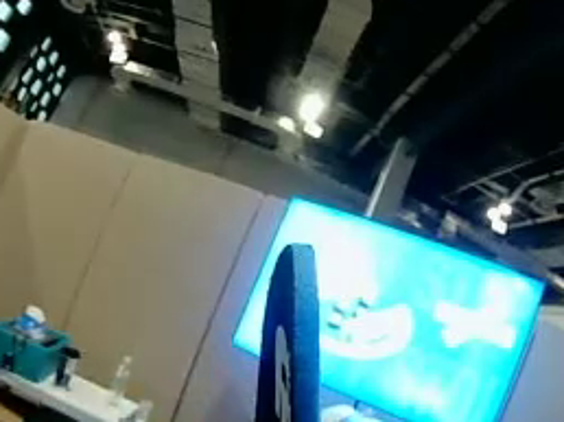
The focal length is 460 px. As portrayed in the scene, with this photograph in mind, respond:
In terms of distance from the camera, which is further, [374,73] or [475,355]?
[374,73]

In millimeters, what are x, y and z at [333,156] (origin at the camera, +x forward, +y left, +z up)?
(8049, -877, 971)

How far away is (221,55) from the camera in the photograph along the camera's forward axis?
22.660 ft

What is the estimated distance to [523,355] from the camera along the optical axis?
1417 mm

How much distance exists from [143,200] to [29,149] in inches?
35.27

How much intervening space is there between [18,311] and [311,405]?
2733mm

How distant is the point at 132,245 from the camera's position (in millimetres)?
2384

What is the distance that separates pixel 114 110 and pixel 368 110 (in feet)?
14.950

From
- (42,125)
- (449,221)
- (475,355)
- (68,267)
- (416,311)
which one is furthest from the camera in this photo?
(449,221)

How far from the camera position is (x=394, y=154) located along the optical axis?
7025 millimetres

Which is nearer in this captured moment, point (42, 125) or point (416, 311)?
point (416, 311)

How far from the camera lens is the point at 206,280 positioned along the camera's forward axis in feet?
7.560

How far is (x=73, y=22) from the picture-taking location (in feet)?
22.791

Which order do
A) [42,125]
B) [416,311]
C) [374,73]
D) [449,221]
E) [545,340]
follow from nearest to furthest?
[416,311] < [545,340] < [42,125] < [374,73] < [449,221]

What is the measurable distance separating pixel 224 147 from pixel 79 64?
331.7 cm

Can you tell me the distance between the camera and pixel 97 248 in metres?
2.392

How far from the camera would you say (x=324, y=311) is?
1.703 metres

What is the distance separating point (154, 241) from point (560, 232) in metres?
6.991

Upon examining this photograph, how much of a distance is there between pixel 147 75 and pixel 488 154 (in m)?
5.772

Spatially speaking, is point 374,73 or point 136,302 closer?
point 136,302

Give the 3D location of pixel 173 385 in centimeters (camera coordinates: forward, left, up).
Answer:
(216.9, 56.0, -85.9)

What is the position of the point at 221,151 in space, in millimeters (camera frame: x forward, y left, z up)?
(8171, 1061, 1071)

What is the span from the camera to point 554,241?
699.7 centimetres
